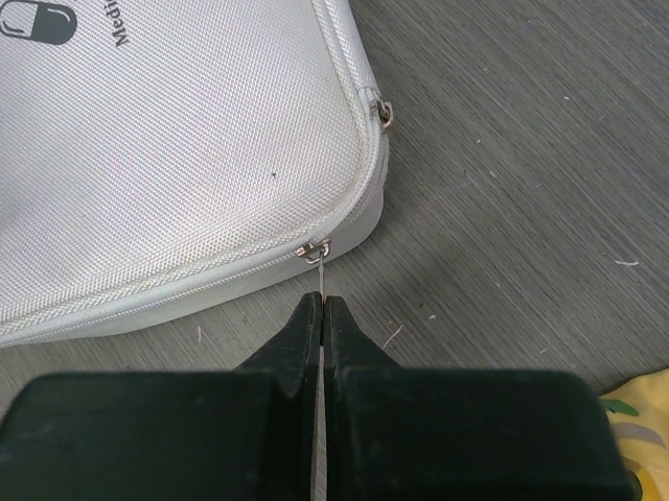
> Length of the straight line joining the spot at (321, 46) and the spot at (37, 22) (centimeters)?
They're about 12.5cm apart.
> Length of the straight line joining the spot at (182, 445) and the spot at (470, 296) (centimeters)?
They're about 22.2cm apart.
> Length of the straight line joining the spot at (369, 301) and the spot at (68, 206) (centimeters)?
They're about 15.5cm apart.
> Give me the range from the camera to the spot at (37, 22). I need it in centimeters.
Approximately 17.4cm.
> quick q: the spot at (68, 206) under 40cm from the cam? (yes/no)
Yes.
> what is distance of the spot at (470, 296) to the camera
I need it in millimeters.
It's roughly 232mm from the lens.
